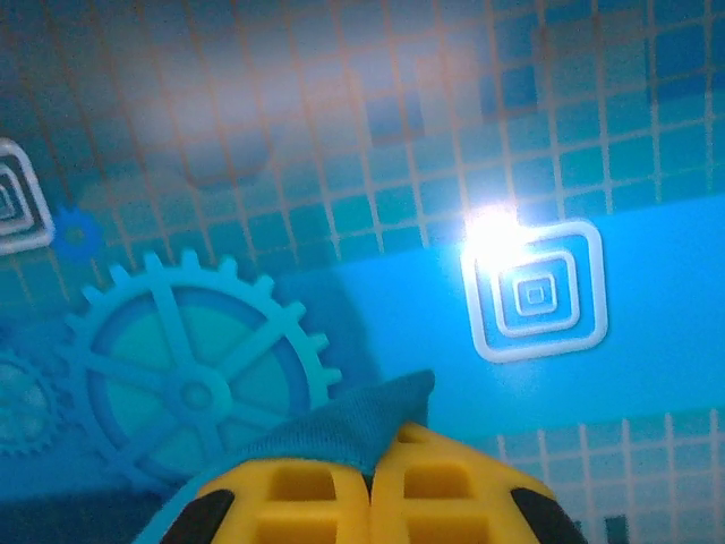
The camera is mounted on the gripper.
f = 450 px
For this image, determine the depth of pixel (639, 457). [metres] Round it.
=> Roughly 0.41 metres.
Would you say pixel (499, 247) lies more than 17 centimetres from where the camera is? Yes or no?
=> Yes.
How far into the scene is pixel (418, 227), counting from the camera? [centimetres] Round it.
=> About 37 centimetres.
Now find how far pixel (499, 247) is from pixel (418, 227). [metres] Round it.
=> 0.07 metres
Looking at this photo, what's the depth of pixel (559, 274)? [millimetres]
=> Somewhere near 373 millimetres.
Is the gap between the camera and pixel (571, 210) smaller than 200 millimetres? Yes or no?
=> No.
